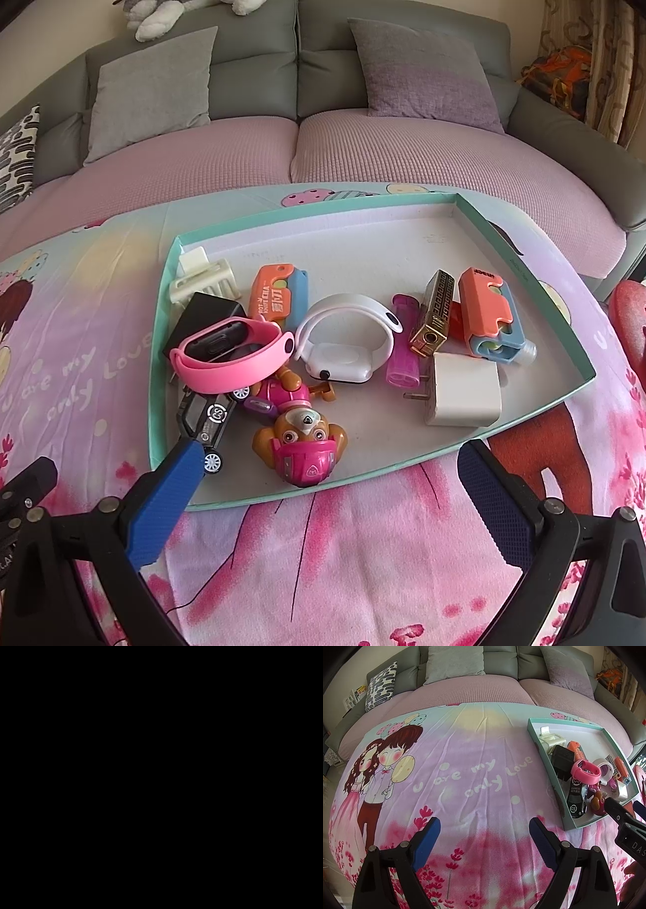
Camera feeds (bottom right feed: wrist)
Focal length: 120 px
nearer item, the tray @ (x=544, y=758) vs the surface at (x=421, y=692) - The tray @ (x=544, y=758).
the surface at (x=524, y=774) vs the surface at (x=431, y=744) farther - The surface at (x=431, y=744).
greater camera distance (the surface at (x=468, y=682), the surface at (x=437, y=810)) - The surface at (x=468, y=682).
